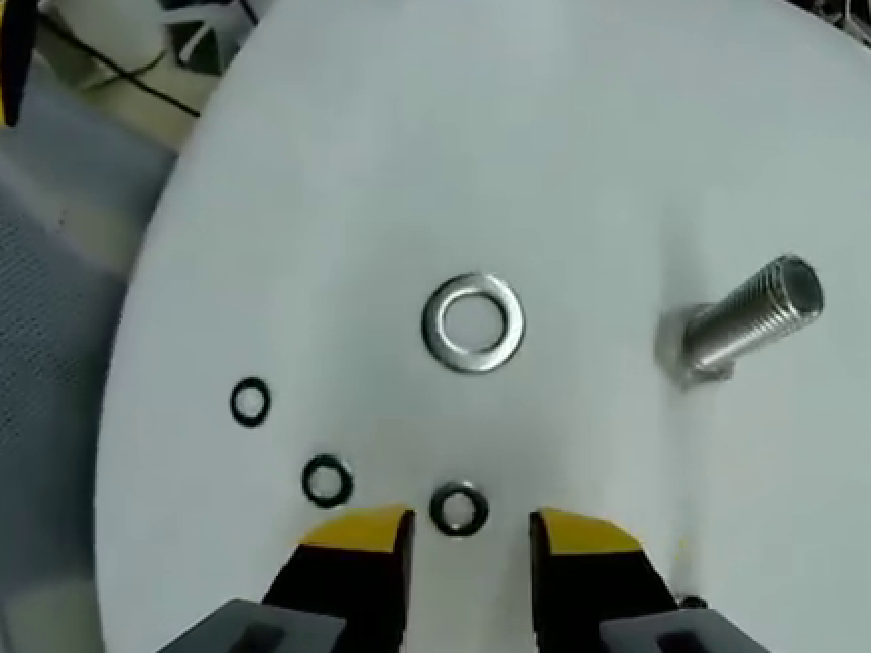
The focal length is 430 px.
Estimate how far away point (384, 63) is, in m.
0.192
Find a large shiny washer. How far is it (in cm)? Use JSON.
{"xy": [470, 287], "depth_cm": 15.1}
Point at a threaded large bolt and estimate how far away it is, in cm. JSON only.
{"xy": [775, 303], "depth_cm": 8.2}
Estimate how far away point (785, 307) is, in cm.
7.9
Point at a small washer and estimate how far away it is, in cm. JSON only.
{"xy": [458, 488], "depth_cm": 13.2}
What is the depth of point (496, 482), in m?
0.132
